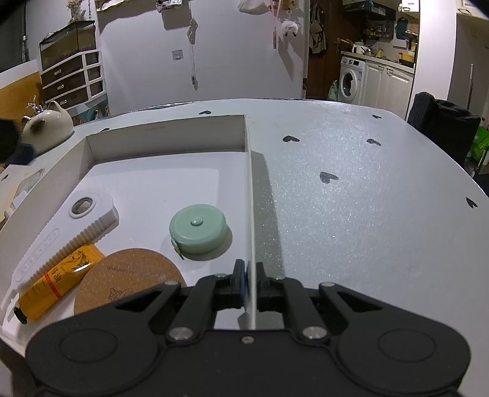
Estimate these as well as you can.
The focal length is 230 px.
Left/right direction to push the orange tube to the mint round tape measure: right.
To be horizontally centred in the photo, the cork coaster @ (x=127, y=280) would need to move right.
